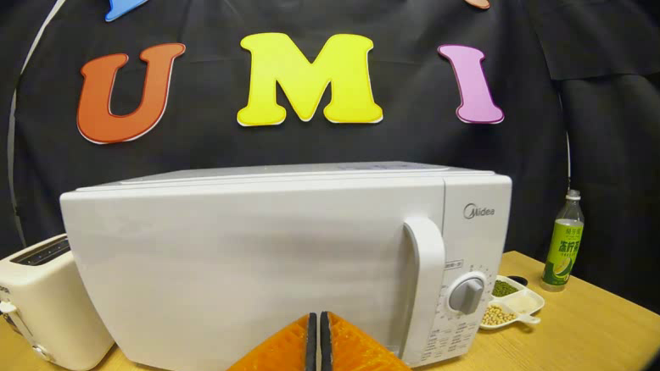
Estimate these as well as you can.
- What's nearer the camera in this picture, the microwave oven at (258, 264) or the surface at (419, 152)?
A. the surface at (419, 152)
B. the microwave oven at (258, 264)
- B. the microwave oven at (258, 264)
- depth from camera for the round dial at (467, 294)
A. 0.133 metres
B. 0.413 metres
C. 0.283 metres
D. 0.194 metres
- D. 0.194 metres
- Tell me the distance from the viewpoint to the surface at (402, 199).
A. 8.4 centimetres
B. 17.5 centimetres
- B. 17.5 centimetres
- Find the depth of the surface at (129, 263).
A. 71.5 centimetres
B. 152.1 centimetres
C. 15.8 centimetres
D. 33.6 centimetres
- C. 15.8 centimetres
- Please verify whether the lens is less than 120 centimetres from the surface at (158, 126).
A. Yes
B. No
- A. Yes
